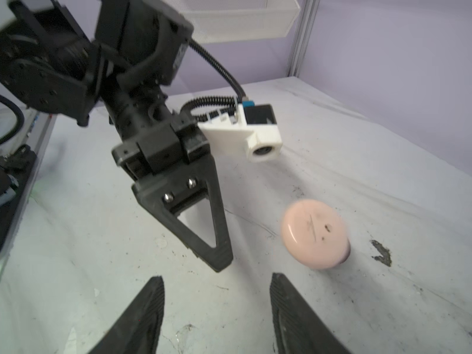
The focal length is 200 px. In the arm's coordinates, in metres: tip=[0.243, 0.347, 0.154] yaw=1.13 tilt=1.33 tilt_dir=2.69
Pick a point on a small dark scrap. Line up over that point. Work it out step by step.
Small dark scrap: pixel (385, 260)
Spot straight below the gripper: (211, 351)
Offset right in the image ≈ 0.213 m
Offset up in the image ≈ 0.083 m
Image right, in the arm's axes = (cos(yaw), sin(yaw)) = (cos(1.13), sin(1.13)) = (0.427, 0.904)
Image up, in the arm's axes = (-sin(yaw), cos(yaw)) = (-0.904, 0.427)
Move = offset right × image right + offset up × image up = 0.213 × (0.427, 0.904) + 0.083 × (-0.904, 0.427) = (0.016, 0.228) m
Target = tip + move = (0.243, 0.347) + (0.016, 0.228) = (0.259, 0.575) m
Length of the move = √(0.016² + 0.228²) = 0.229 m
Lined up already (within 0.02 m)? 0.229 ≥ 0.02, so no
